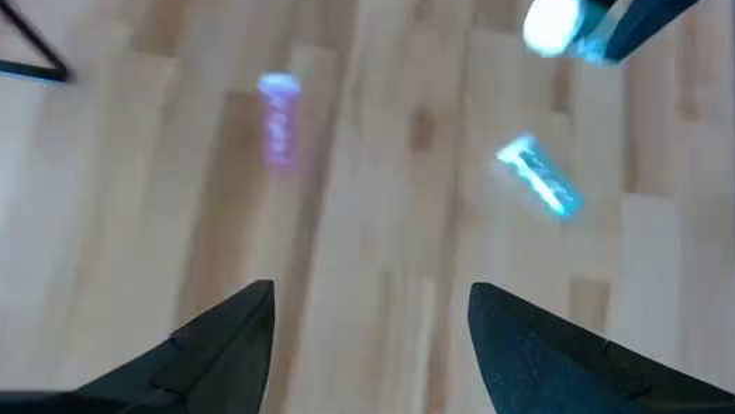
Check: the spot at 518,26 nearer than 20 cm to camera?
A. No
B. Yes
A. No
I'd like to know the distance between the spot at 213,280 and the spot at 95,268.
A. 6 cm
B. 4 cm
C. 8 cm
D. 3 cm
C. 8 cm
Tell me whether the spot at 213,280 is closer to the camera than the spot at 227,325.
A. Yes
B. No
B. No
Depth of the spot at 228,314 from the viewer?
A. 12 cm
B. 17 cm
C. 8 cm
C. 8 cm
